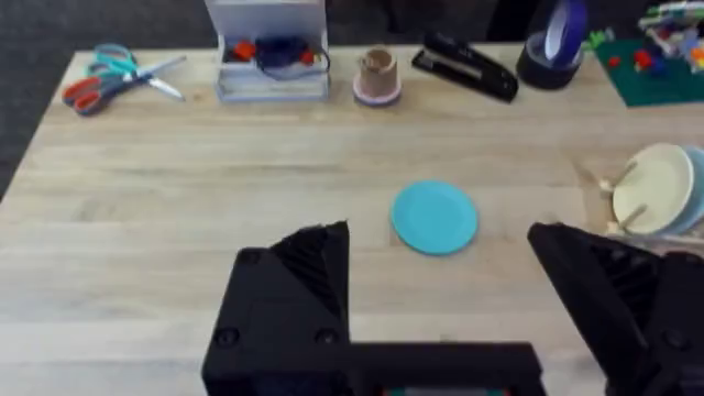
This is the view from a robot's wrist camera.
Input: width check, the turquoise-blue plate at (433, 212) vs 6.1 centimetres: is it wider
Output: Yes.
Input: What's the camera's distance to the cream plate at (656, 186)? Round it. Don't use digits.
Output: Forty-nine centimetres.
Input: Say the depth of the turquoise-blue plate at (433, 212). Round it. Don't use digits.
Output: Fifty-five centimetres.
